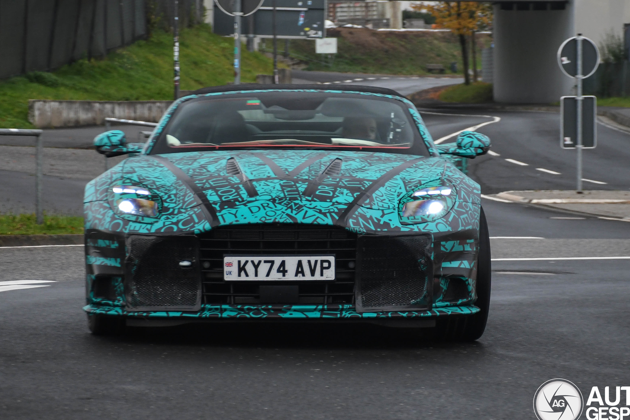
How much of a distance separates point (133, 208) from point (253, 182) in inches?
23.1

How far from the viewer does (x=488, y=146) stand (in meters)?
6.39

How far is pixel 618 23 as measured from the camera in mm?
49295

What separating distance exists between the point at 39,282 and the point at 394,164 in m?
3.72

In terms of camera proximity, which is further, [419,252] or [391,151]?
[391,151]

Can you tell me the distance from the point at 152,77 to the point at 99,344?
101 feet

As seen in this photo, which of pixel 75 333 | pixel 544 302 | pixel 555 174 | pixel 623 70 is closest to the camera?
pixel 75 333

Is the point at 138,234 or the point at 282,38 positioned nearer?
the point at 138,234

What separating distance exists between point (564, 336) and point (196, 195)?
219cm

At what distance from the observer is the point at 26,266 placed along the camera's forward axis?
30.9 feet

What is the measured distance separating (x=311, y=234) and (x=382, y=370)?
698 mm

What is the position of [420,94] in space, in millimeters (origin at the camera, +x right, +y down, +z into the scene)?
(6577, -7197, 66711)

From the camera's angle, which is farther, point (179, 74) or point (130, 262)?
point (179, 74)

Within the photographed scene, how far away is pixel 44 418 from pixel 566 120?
1487 cm

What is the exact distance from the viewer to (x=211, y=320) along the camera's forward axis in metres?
5.00

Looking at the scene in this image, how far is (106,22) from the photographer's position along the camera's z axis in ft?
115

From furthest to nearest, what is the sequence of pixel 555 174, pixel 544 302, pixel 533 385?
pixel 555 174 > pixel 544 302 > pixel 533 385

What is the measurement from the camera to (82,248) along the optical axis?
36.2ft

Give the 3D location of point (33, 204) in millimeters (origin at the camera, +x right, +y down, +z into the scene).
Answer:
(-3514, -74, 13360)

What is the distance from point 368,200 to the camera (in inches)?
200

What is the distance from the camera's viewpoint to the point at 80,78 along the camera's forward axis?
31.5 metres

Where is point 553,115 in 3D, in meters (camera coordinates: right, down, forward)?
(9.02, -3.56, 40.42)

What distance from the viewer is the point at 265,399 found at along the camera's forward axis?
13.9 feet
